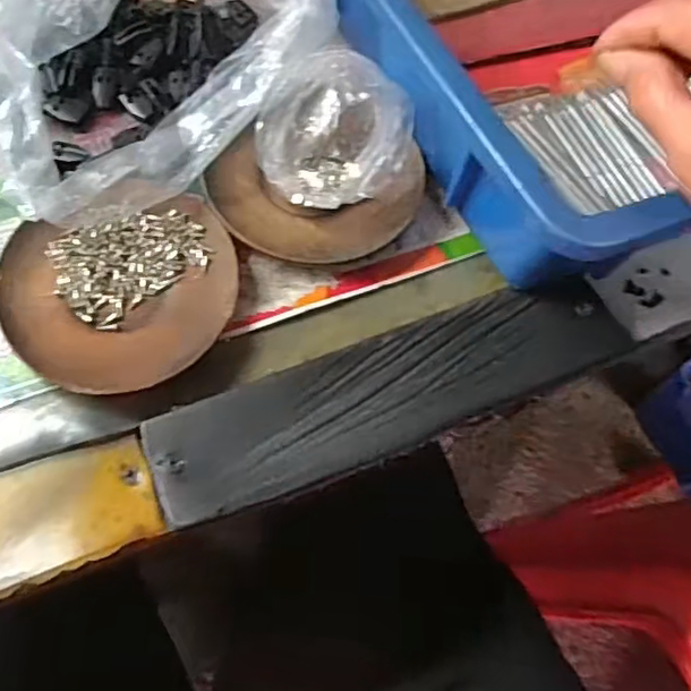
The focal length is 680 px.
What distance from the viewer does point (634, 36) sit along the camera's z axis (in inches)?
10.65

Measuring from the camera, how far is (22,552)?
28.3 centimetres

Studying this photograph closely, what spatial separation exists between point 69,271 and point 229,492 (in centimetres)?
13.3

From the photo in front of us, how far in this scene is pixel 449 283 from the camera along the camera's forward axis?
14.19 inches

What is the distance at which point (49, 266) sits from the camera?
0.319 meters

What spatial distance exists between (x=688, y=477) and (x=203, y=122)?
0.346m

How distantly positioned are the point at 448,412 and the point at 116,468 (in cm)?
15.2

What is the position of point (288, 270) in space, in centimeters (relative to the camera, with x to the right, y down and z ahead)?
(-3.3, -4.1, 35.1)

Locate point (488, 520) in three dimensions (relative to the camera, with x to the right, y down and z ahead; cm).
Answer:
(16.7, 21.2, 97.5)

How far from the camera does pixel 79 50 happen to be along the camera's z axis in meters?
0.355

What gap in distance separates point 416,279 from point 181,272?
4.68 inches

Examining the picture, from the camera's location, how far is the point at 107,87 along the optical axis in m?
0.364

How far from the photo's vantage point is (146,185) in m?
0.321

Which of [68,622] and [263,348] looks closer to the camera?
[263,348]

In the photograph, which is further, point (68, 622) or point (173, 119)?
point (68, 622)

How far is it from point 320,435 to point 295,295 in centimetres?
7.2

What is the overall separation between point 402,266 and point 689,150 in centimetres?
13.5

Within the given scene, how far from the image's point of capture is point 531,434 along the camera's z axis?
3.369 feet

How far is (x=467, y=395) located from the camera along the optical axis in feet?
1.106

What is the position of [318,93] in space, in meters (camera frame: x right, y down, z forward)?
(-0.016, -0.135, 0.349)
